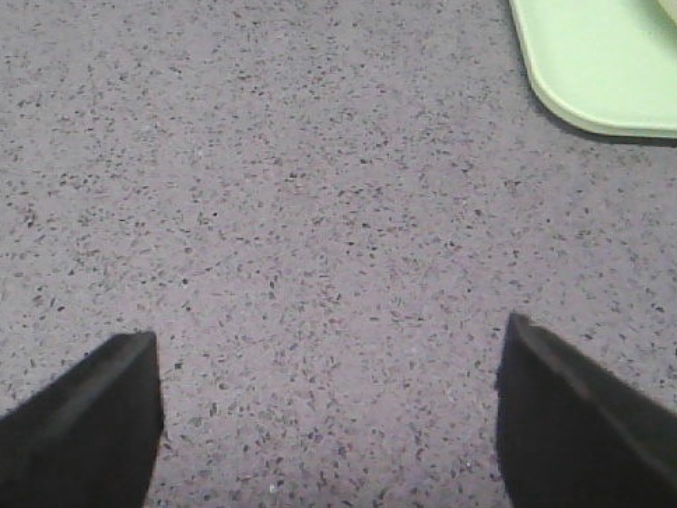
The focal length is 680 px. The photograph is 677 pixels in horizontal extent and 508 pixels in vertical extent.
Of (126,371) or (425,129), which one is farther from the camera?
(425,129)

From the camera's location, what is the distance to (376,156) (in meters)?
0.29

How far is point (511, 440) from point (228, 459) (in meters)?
0.13

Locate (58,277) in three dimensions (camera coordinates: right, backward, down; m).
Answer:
(-0.101, -0.248, 0.008)

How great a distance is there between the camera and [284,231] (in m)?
0.27

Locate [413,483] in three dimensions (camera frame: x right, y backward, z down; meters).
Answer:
(0.023, -0.222, 0.072)

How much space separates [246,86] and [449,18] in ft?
0.38

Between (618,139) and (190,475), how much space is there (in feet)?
0.76

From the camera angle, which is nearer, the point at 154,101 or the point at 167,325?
the point at 167,325

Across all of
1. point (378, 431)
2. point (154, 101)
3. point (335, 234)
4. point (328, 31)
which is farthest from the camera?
point (328, 31)

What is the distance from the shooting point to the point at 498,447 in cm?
12.0

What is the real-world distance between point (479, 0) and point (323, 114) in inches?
4.83

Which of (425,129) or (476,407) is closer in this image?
(476,407)

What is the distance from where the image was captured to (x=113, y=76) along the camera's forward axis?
0.30 metres

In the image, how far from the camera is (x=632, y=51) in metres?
0.35

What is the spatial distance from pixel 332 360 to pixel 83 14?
0.696 ft

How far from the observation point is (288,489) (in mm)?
217

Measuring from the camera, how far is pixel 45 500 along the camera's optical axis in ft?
0.26

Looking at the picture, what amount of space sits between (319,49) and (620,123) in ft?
0.47

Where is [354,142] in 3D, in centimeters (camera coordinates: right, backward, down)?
(0.7, -29.7, -4.9)

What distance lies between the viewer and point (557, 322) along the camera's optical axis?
0.849ft

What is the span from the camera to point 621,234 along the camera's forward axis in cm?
28.5

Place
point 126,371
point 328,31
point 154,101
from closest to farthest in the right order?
point 126,371 → point 154,101 → point 328,31
